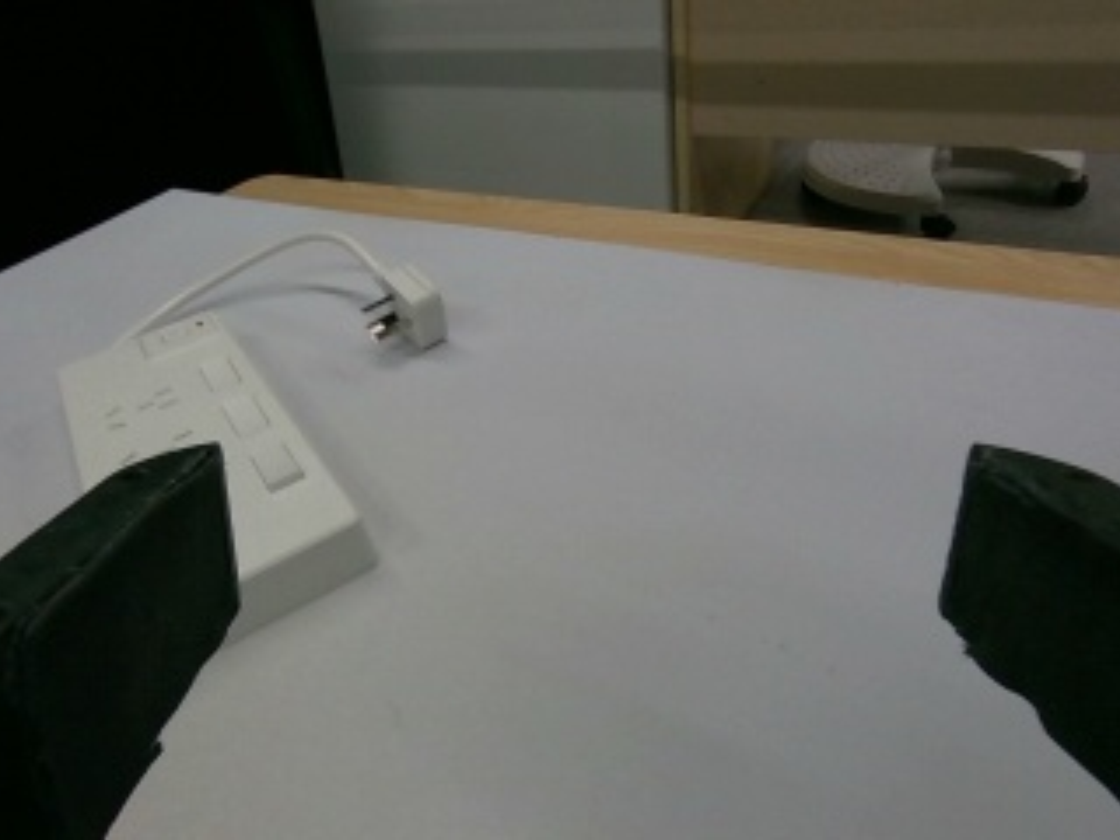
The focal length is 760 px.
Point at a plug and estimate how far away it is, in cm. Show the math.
Location: (407, 313)
Opposite edges: (406, 267), (406, 337)
Size in pixels = 337 - 267 = 70 px
Actual size: about 3.5 cm
Distance = focal length * actual size / size in pixels = 760 * 3.5 / 70 = 38.0 cm
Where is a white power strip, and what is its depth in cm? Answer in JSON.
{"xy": [169, 393], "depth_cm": 35.1}
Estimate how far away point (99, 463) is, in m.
0.315
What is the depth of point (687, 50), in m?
1.400
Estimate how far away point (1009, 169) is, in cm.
177.1
